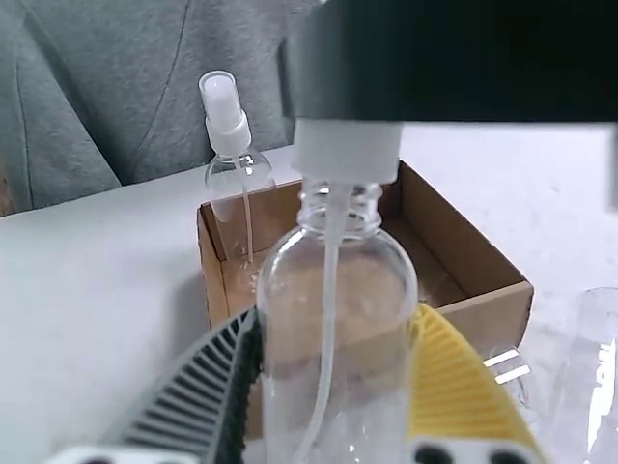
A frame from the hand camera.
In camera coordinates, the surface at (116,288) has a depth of 334 millimetres.
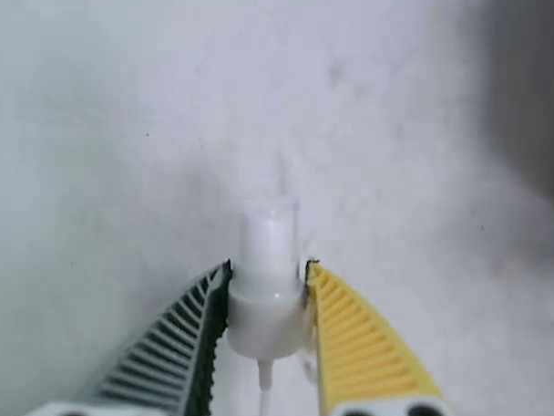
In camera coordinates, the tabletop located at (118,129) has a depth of 193 millimetres.
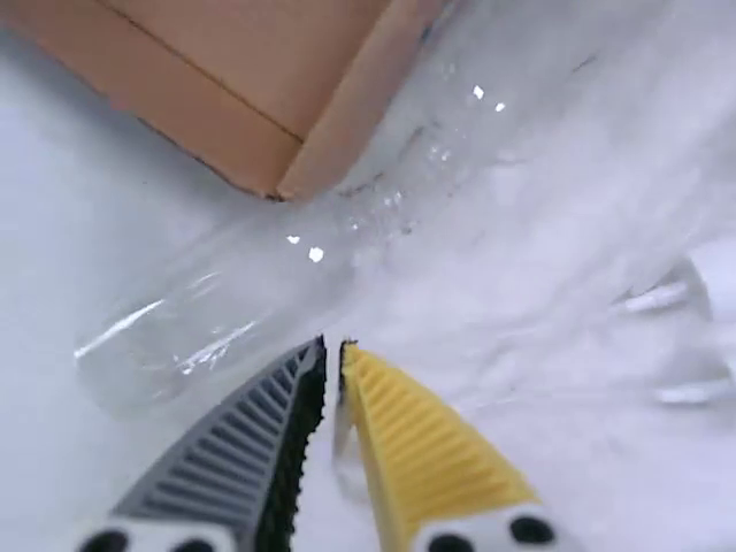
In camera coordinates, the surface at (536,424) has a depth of 170 millimetres.
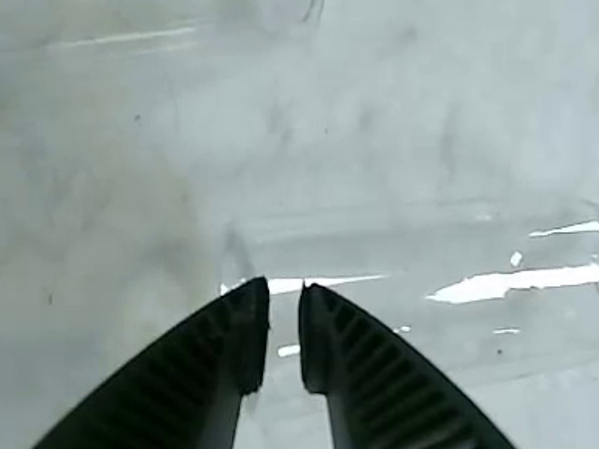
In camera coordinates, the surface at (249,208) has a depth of 195 millimetres.
